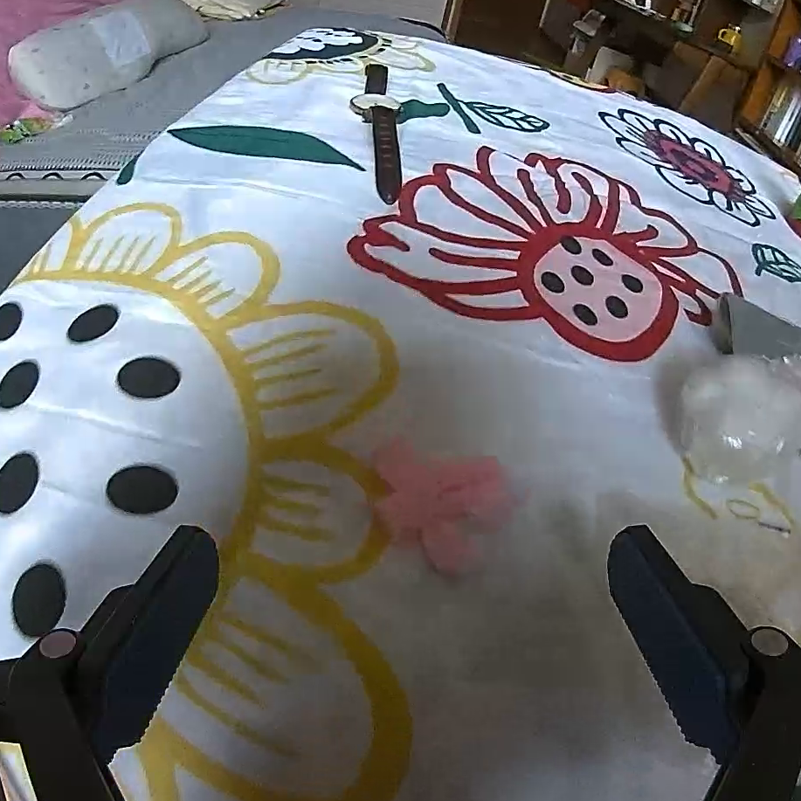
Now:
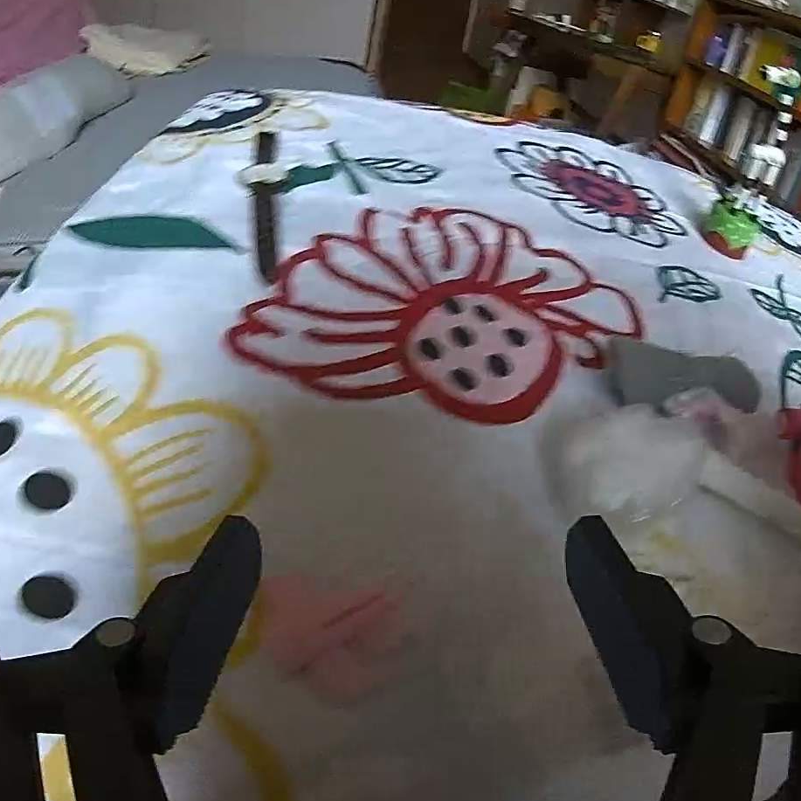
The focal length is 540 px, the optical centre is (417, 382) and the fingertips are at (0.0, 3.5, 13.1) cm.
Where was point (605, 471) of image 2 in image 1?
[728, 410]
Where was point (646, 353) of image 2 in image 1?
[756, 314]
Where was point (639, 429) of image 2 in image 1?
[762, 378]
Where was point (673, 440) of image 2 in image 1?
[789, 390]
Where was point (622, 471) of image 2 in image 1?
[743, 413]
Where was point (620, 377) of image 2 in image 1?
[732, 333]
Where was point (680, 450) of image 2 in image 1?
[795, 403]
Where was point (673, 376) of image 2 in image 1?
[779, 340]
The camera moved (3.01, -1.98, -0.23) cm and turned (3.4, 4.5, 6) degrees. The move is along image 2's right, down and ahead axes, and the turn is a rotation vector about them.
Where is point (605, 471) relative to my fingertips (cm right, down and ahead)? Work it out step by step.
Match in image 1: (728, 410)
Lens distortion: too large to triangulate
Depth ≈ 16.1 cm
Right of the camera ≈ 5.9 cm
Down from the camera ≈ 2.8 cm
From the fingertips = (right, down, depth) - fingertips = (5.9, 2.8, 16.1) - (0.0, 3.5, 13.1) = (5.9, -0.7, 3.0) cm
Is that point where the fingertips would close? no
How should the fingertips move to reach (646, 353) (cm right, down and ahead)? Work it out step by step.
Match in image 1: (756, 314)
Lens distortion: too large to triangulate
Depth ≈ 21.9 cm
Right of the camera ≈ 9.9 cm
Down from the camera ≈ -1.2 cm
From the fingertips = (right, down, depth) - fingertips = (9.9, -1.2, 21.9) - (0.0, 3.5, 13.1) = (9.9, -4.7, 8.8) cm
Is that point where the fingertips would close? no
